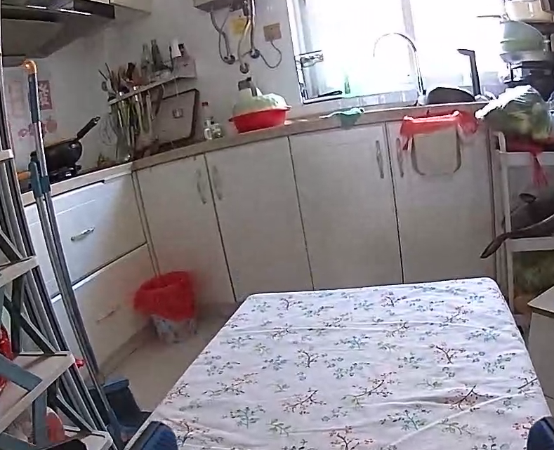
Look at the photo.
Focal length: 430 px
Question: how far point (22, 396) from point (501, 76)
[1] 3.6m
[2] 2.1m
Answer: 2

Question: What's the distance from my viewpoint to point (353, 129)?
[1] 7.1m
[2] 3.3m
[3] 1.6m
[4] 15.0m
Answer: 3

Question: How far does point (90, 153) sit from point (427, 191)?
[1] 3.0m
[2] 5.1m
[3] 1.8m
Answer: 3

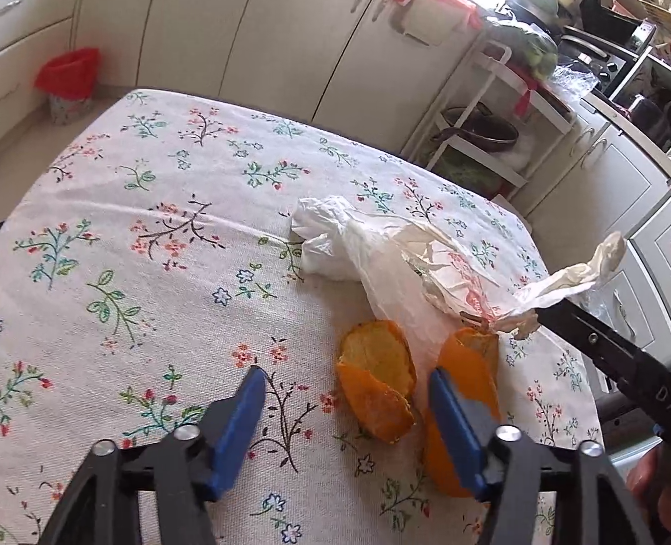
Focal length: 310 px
Question: how far point (416, 264) from point (274, 397)
Answer in m. No need to be exact.
Answer: 0.1m

Question: What's the distance from my viewpoint to point (500, 377)?
[1] 0.3m
[2] 0.2m
Answer: 2

Question: How far does point (237, 294) sit from point (141, 85)?
[1] 0.9m
[2] 0.6m
[3] 1.3m
Answer: 3

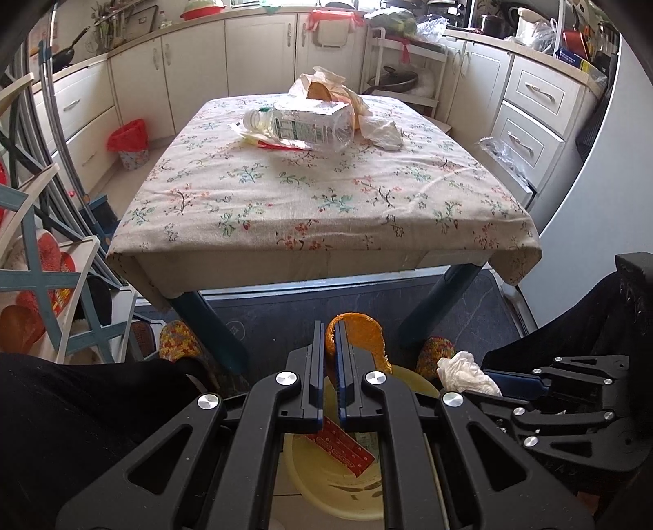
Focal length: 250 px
Question: how far point (383, 395) from point (367, 262)
[1] 0.1m
[2] 0.2m
[3] 0.4m
Answer: 2

Question: What's the distance from my viewpoint to point (471, 264)?
[1] 0.6m
[2] 0.3m
[3] 1.0m
Answer: 2

Question: How far does point (359, 459) sit from point (338, 178)?
[1] 2.9m
[2] 0.5m
[3] 1.6m
[4] 0.9m
Answer: 2

